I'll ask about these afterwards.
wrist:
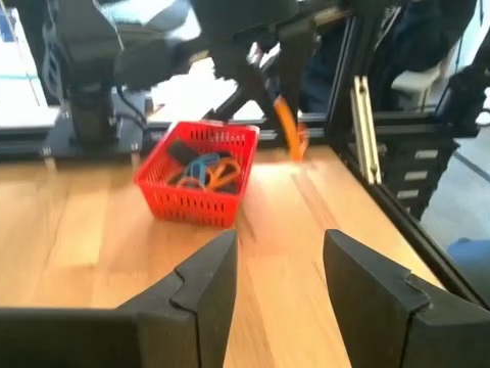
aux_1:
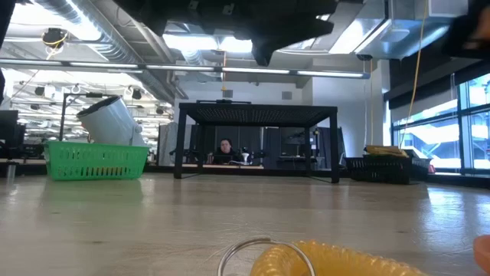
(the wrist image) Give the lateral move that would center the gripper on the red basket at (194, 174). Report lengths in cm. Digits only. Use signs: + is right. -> -7.6
